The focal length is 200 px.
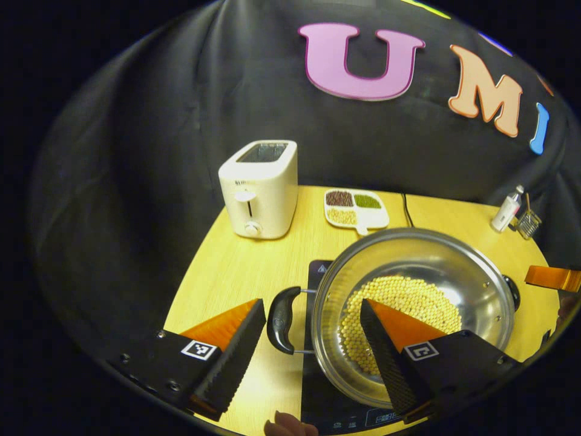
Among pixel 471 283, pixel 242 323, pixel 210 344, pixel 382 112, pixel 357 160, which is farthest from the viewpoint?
pixel 357 160

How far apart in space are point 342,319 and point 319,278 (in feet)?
0.259

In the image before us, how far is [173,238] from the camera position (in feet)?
1.813

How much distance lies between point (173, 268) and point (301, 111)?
0.686 m

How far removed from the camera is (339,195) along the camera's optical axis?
49.0cm

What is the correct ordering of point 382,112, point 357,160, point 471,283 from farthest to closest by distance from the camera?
point 357,160
point 382,112
point 471,283

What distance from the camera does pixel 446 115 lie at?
305 millimetres

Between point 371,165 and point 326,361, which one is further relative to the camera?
point 371,165

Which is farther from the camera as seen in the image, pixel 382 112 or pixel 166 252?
pixel 166 252

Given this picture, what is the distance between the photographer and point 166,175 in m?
0.430

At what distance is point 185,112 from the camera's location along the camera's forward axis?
376 millimetres

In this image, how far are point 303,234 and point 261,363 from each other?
0.286 metres

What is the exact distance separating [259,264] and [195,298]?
139mm

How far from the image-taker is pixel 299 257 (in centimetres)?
34.7

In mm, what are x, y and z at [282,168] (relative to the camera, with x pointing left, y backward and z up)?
(14, -313, 94)

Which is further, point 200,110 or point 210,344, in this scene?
point 200,110

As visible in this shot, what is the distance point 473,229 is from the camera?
1.234 feet

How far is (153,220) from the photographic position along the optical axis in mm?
459

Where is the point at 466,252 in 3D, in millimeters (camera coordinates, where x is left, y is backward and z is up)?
(-246, -184, -54)

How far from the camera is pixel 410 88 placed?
29.0cm

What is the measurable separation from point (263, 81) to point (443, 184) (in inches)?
24.72

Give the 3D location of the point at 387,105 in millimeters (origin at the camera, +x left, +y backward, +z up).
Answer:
(-219, -344, 311)

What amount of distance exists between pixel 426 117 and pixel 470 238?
0.385 m
